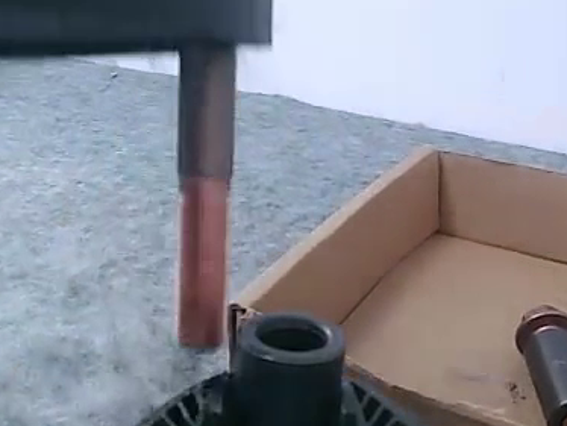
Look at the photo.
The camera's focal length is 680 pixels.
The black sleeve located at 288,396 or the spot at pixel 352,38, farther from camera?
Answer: The spot at pixel 352,38
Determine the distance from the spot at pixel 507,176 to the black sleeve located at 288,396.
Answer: 0.245 meters
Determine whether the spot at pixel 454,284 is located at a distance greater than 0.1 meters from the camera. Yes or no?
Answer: Yes
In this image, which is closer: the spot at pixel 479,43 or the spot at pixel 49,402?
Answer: The spot at pixel 49,402
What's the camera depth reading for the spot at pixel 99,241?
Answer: 0.333 meters
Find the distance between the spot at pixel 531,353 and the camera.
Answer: 0.241 meters
